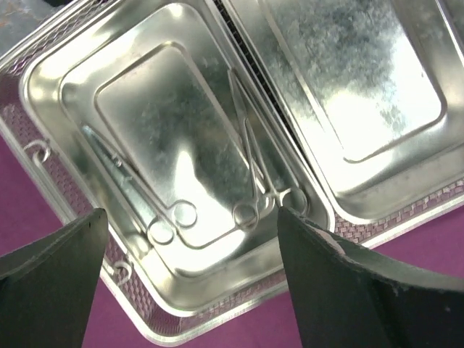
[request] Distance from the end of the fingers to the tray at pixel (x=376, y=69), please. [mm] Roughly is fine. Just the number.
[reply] 213
